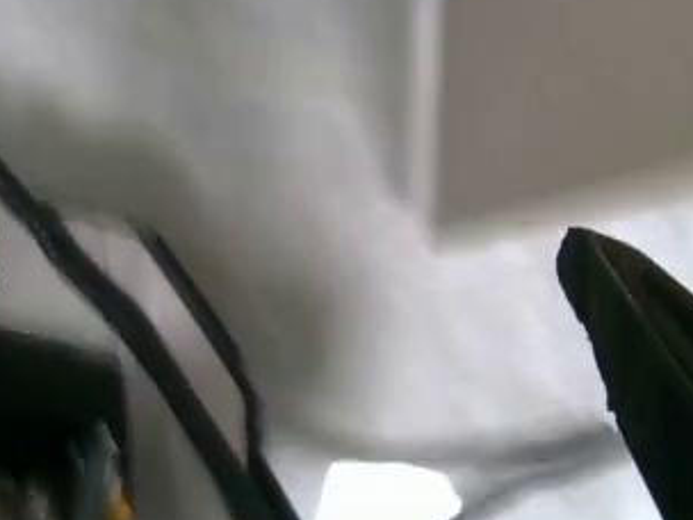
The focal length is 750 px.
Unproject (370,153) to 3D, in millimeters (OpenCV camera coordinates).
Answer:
(21, -111, 791)

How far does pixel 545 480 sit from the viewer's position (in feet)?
2.585

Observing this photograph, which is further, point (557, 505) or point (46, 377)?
point (557, 505)

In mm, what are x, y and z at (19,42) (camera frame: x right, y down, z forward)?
(-359, -241, 774)

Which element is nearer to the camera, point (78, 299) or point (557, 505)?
point (78, 299)

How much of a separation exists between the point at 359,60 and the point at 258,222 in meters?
0.199

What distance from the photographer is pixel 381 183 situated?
2.594 feet

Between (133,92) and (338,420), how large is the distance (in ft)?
1.349

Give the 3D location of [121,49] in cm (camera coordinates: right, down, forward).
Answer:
(-24.4, -22.9, 78.1)

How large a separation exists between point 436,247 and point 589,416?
22.6 cm

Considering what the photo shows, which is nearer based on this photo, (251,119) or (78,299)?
(78,299)

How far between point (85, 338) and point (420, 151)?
0.415 metres

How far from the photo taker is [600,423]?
79.6 cm

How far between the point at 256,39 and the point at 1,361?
17.32 inches

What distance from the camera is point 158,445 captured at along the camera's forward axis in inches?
20.77

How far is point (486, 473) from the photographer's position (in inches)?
30.92

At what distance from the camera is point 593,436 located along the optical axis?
0.791 metres

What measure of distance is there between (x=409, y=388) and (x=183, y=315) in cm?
32.1

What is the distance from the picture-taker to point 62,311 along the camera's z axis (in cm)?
51.8

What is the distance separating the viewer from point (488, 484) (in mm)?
785

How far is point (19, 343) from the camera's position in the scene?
20.39 inches
